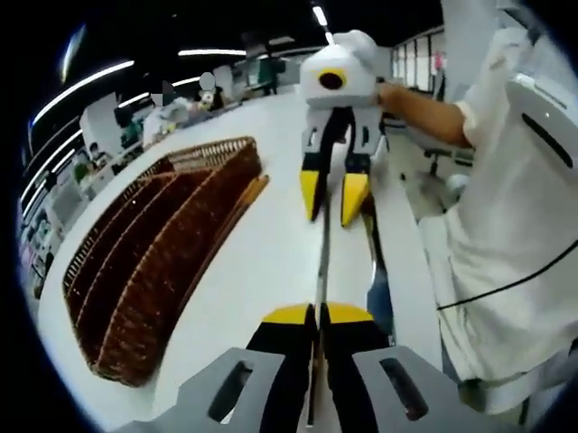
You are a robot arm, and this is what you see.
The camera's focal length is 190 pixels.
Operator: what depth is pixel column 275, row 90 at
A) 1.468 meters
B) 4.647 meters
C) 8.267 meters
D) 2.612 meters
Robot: A
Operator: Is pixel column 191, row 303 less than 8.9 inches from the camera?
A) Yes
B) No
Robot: A
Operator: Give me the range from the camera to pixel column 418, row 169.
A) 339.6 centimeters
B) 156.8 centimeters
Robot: B
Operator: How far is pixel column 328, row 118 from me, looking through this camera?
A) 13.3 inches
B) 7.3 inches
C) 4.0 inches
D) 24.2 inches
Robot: B
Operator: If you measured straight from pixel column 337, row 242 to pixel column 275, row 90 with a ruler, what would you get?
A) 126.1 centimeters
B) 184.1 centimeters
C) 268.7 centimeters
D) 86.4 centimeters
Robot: B
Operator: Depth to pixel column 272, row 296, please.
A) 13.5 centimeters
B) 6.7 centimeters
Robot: A
